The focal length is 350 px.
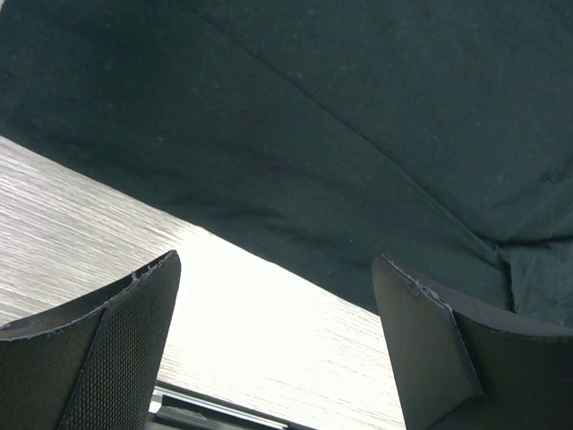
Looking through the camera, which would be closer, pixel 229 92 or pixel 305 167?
pixel 229 92

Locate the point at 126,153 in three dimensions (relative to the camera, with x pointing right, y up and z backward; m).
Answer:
(-0.110, 0.043, -0.239)

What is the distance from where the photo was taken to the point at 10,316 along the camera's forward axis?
0.824ft

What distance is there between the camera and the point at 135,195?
24.9 cm

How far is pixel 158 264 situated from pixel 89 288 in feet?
0.566

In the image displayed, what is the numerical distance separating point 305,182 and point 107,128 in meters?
0.145

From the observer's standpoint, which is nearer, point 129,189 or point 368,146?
point 129,189

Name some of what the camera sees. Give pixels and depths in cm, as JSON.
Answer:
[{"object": "black cloth", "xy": [340, 134], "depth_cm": 27.6}]

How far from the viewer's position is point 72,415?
2.85 inches

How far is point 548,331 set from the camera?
0.067m

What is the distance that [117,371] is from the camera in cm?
9.1

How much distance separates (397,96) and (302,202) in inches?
4.50

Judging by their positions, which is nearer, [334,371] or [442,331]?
[442,331]

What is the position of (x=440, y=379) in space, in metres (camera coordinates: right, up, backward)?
(0.039, -0.041, -0.089)

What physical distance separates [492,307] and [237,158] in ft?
0.671

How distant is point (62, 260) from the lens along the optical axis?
0.250 metres

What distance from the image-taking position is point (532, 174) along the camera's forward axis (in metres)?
0.334

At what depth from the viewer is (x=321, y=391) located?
342 mm
